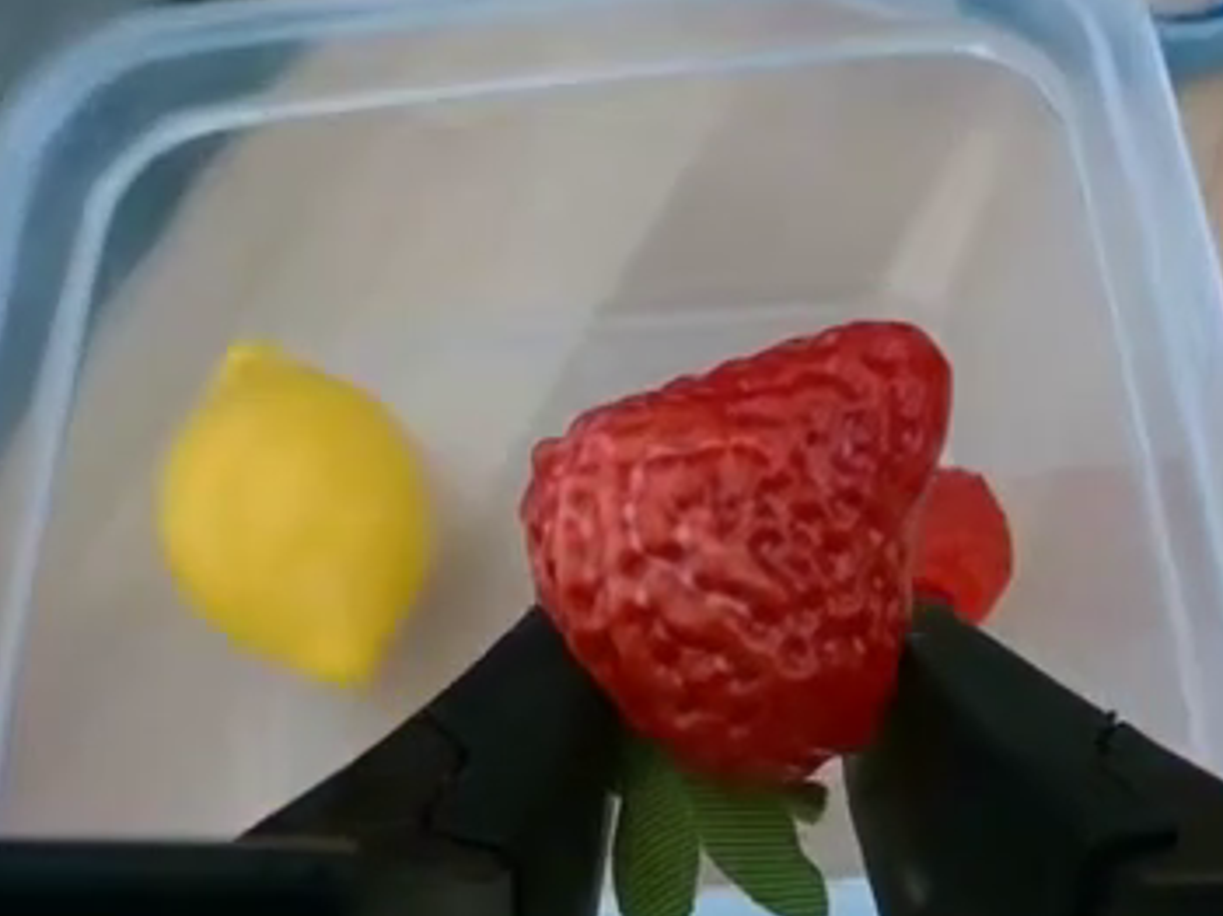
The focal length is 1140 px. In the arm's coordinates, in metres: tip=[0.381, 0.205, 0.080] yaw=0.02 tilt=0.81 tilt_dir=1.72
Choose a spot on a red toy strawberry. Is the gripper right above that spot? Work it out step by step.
Red toy strawberry: at (746, 536)
Going straight down, the gripper lands at: (733, 631)
Error right in the image ≈ 0.003 m
Error up in the image ≈ -0.004 m
Image right, in the arm's axes = (cos(yaw), sin(yaw)) = (cos(0.02), sin(0.02)) = (1.000, 0.020)
Image up, in the arm's axes = (-sin(yaw), cos(yaw)) = (-0.020, 1.000)
Move = error right × image right + error up × image up = 0.003 × (1.000, 0.020) + (-0.004) × (-0.020, 1.000) = (0.003, -0.004) m
Target = tip + move = (0.381, 0.205) + (0.003, -0.004) = (0.384, 0.201) m
Length of the move = √(0.003² + (-0.004)²) = 0.005 m
Lined up (within 0.02 m)? 0.005 < 0.02, so yes
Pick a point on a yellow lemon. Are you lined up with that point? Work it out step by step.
Yellow lemon: at (302, 508)
Going straight down, the gripper lands at: (733, 631)
Error right in the image ≈ -0.065 m
Error up in the image ≈ 0.033 m
Image right, in the arm's axes = (cos(yaw), sin(yaw)) = (cos(0.02), sin(0.02)) = (1.000, 0.020)
Image up, in the arm's axes = (-sin(yaw), cos(yaw)) = (-0.020, 1.000)
Move = error right × image right + error up × image up = -0.065 × (1.000, 0.020) + 0.033 × (-0.020, 1.000) = (-0.066, 0.032) m
Target = tip + move = (0.381, 0.205) + (-0.066, 0.032) = (0.315, 0.237) m
Length of the move = √((-0.066)² + 0.032²) = 0.073 m
Lined up (within 0.02 m)? 0.073 ≥ 0.02, so no
